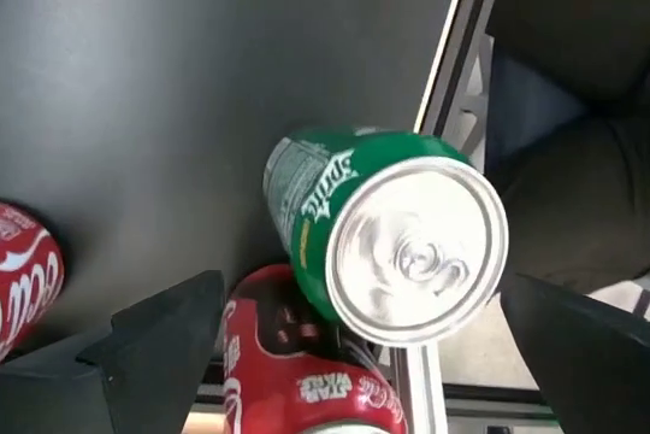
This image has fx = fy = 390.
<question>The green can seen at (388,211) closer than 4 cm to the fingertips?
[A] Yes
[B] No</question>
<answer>[A]</answer>
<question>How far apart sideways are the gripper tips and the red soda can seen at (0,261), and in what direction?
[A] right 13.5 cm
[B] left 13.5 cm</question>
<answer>[B]</answer>
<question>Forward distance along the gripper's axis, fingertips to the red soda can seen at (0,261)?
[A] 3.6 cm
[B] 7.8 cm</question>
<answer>[A]</answer>
